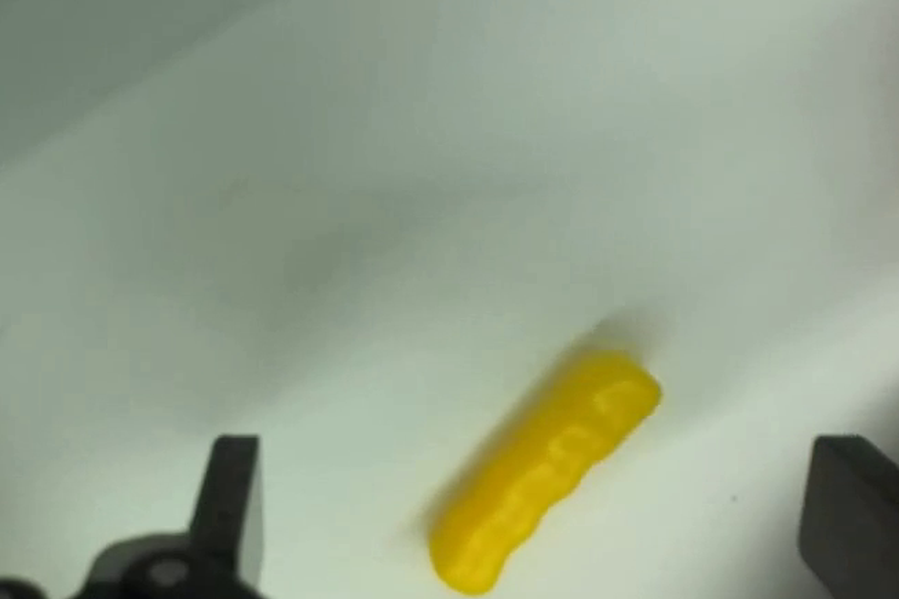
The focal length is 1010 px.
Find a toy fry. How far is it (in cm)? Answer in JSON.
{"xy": [543, 474], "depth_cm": 18.6}
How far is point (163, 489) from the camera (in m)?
0.19
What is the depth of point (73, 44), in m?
0.16
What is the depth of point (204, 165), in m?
0.17
